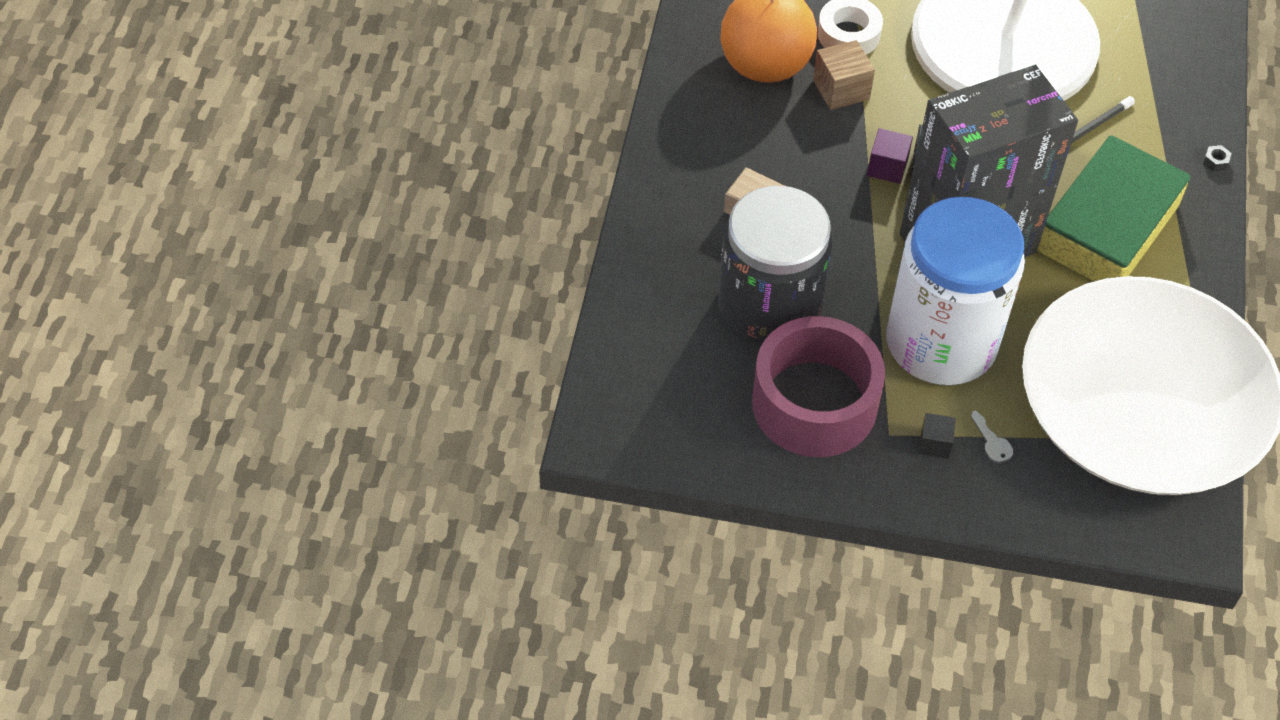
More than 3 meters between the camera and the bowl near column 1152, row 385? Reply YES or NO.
NO
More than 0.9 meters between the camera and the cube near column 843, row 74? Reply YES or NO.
YES
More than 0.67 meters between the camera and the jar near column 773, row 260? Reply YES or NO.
YES
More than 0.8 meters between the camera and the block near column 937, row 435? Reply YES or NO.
YES
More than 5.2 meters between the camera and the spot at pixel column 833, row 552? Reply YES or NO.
NO
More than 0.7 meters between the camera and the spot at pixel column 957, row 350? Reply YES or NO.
YES
